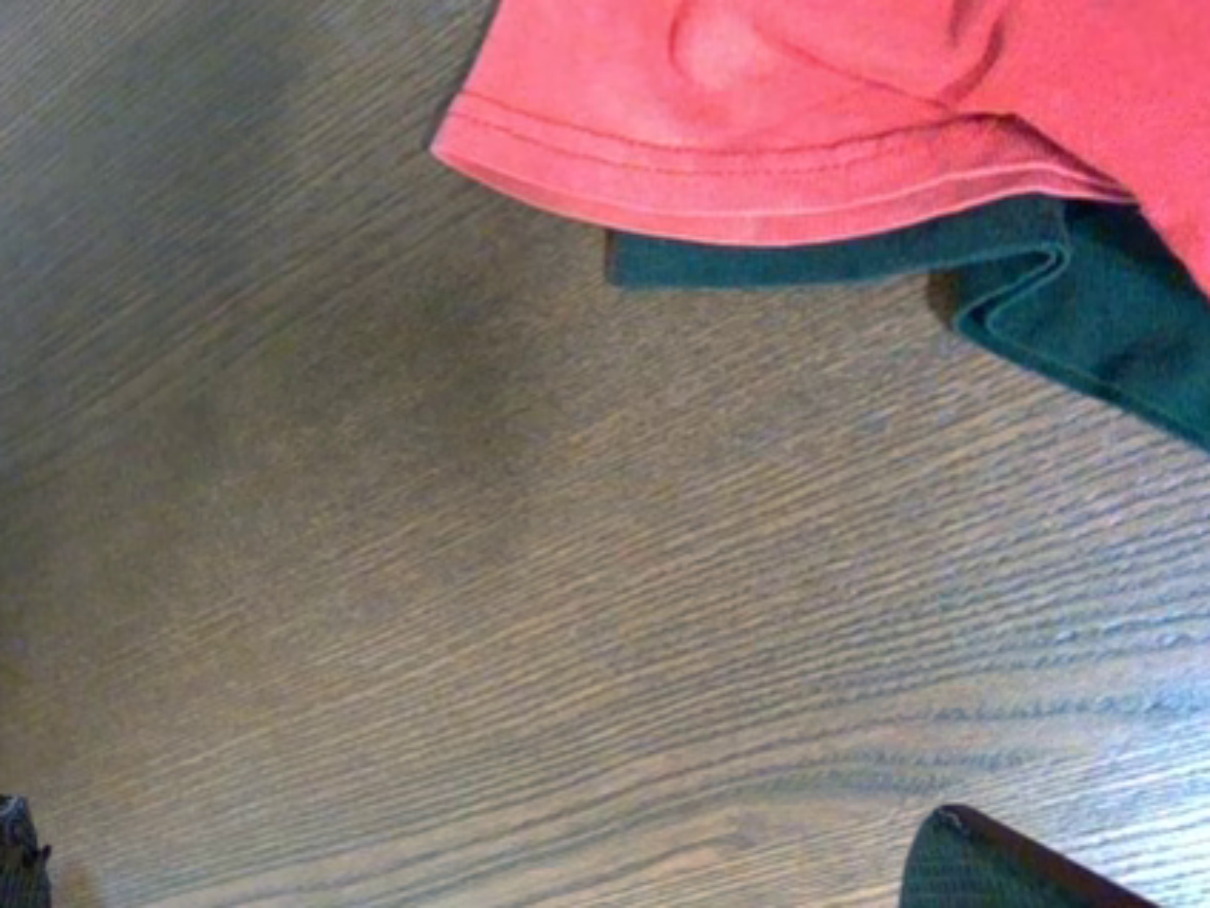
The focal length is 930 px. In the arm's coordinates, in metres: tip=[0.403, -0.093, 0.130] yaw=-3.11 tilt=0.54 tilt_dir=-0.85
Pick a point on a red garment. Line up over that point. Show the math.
Red garment: at (789, 124)
Going straight down, the gripper lands at: (680, 647)
Gap right in the picture: about 0.024 m
Gap up in the picture: about 0.118 m
Picture right, in the arm's axes = (cos(yaw), sin(yaw)) = (cos(-3.11), sin(-3.11)) = (-1.000, -0.032)
Picture up, in the arm's axes = (-sin(yaw), cos(yaw)) = (0.032, -1.000)
Move = gap right * picture right + gap up * picture up = 0.024 * (-1.000, -0.032) + 0.118 * (0.032, -1.000) = (-0.020, -0.119) m
New position = tip + move = (0.403, -0.093) + (-0.020, -0.119) = (0.383, -0.212) m
Distance to move = sqrt((-0.020)^2 + (-0.119)^2) = 0.121 m
Lined up before moving (within 0.02 m)? 0.121 >= 0.02, so no
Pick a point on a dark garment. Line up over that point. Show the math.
Dark garment: at (1083, 301)
Going straight down, the gripper lands at: (680, 647)
Gap right in the picture: about 0.080 m
Gap up in the picture: about 0.076 m
Picture right, in the arm's axes = (cos(yaw), sin(yaw)) = (cos(-3.11), sin(-3.11)) = (-1.000, -0.032)
Picture up, in the arm's axes = (-sin(yaw), cos(yaw)) = (0.032, -1.000)
Move = gap right * picture right + gap up * picture up = 0.080 * (-1.000, -0.032) + 0.076 * (0.032, -1.000) = (-0.078, -0.079) m
New position = tip + move = (0.403, -0.093) + (-0.078, -0.079) = (0.325, -0.172) m
Distance to move = sqrt((-0.078)^2 + (-0.079)^2) = 0.111 m
Lined up before moving (within 0.02 m)? 0.111 >= 0.02, so no
